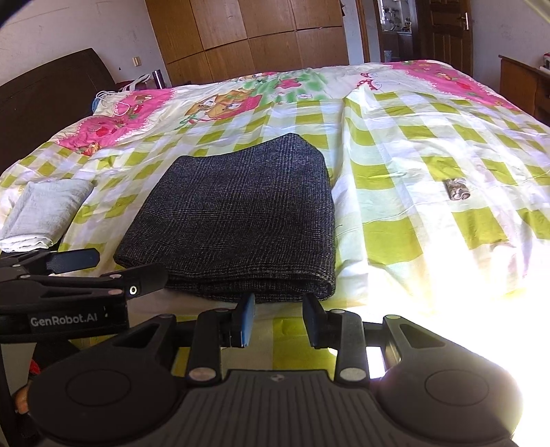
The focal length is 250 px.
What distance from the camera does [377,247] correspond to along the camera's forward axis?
9.24 inches

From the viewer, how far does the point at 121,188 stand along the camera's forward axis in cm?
44.0

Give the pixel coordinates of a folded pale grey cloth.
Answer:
[45,210]

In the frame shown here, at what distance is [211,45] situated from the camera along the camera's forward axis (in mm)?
1753

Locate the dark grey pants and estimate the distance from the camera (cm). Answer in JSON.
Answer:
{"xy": [237, 213], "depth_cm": 25.6}

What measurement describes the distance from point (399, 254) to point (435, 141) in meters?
0.243

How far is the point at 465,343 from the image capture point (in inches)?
6.04

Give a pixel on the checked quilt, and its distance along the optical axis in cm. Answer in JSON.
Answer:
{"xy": [413, 155], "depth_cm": 32.0}

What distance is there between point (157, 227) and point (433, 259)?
0.918ft

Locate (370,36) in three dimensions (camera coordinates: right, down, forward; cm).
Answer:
(137.5, -295.4, 272.1)

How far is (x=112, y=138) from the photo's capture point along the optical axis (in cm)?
74.8

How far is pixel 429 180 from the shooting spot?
0.911 ft

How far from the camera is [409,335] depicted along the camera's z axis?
0.074m

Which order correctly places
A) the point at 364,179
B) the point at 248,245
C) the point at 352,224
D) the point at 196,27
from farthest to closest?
the point at 196,27 > the point at 364,179 > the point at 352,224 > the point at 248,245

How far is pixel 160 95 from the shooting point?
42.78 inches

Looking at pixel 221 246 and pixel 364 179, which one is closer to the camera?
pixel 221 246

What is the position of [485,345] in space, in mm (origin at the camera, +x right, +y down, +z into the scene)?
(173, 90, 145)

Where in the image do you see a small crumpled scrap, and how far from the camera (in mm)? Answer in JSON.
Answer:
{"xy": [455, 189], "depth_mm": 252}

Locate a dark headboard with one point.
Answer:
(45, 93)

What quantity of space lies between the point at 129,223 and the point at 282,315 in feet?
0.888

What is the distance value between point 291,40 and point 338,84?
1.633 meters
